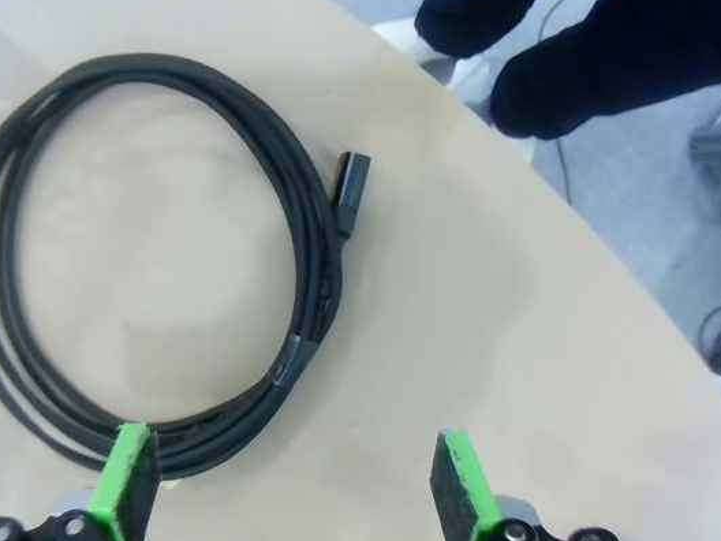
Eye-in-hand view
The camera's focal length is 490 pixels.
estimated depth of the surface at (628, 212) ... 1109 mm
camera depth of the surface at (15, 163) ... 167 mm
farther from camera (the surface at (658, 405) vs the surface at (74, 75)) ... the surface at (658, 405)
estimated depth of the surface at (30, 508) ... 193 mm
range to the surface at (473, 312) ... 205 mm
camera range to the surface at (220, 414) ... 191 mm
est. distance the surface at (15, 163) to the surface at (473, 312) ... 203 mm
